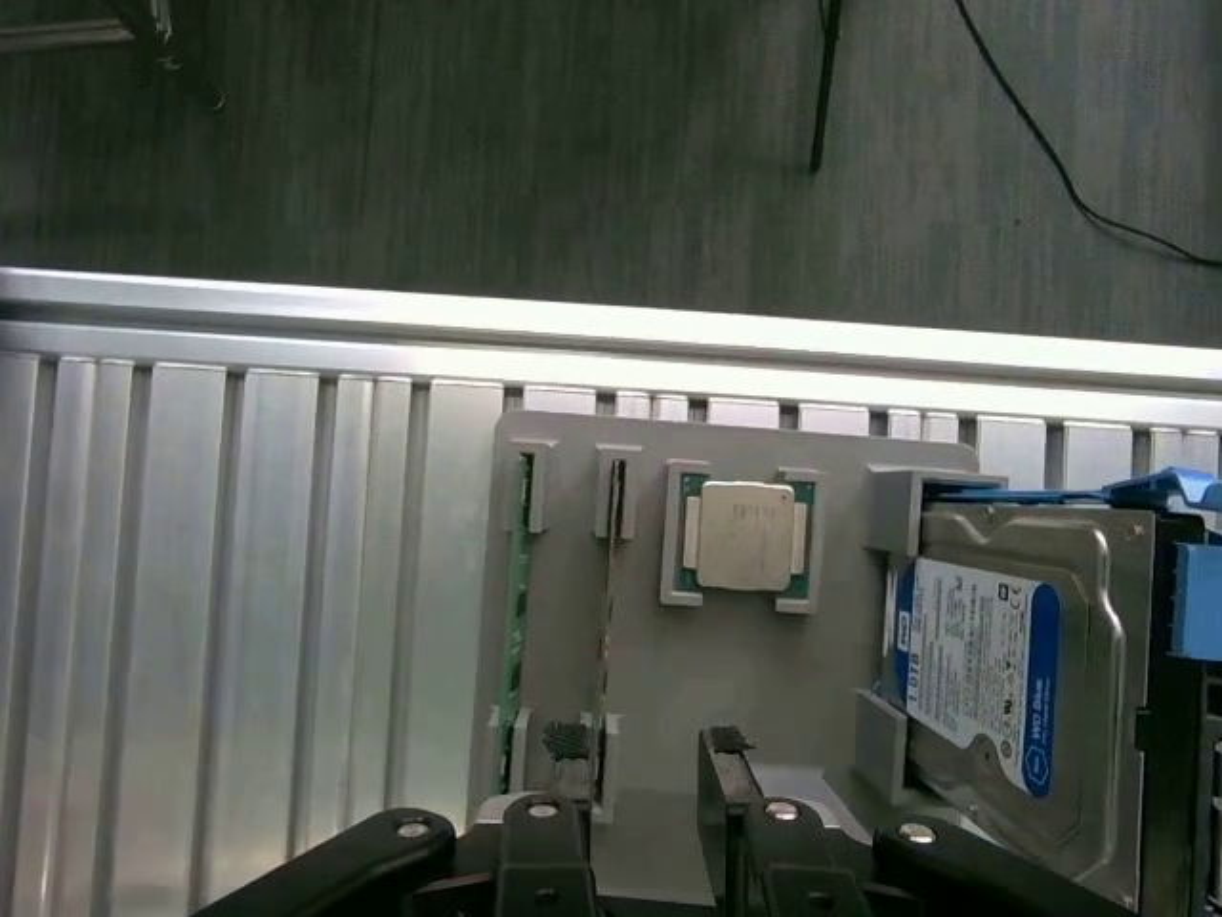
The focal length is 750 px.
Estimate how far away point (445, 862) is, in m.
0.093
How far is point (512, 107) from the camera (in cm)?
118.0
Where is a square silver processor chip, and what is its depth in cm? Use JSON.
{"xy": [745, 553], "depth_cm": 30.3}
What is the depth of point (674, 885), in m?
0.306
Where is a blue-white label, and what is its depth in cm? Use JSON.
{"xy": [978, 631], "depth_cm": 23.8}
